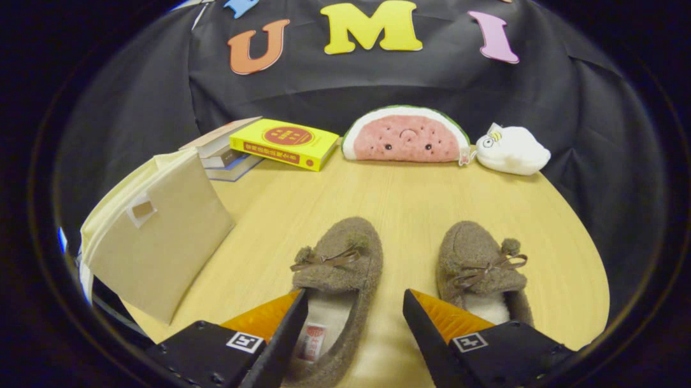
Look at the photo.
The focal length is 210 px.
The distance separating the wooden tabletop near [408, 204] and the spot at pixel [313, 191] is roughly 18.9 centimeters.
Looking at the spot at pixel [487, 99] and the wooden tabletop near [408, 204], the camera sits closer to the wooden tabletop near [408, 204].
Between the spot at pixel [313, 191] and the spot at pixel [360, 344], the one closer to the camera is the spot at pixel [360, 344].
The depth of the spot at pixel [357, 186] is 41.3 centimeters.
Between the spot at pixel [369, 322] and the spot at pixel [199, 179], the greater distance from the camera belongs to the spot at pixel [199, 179].
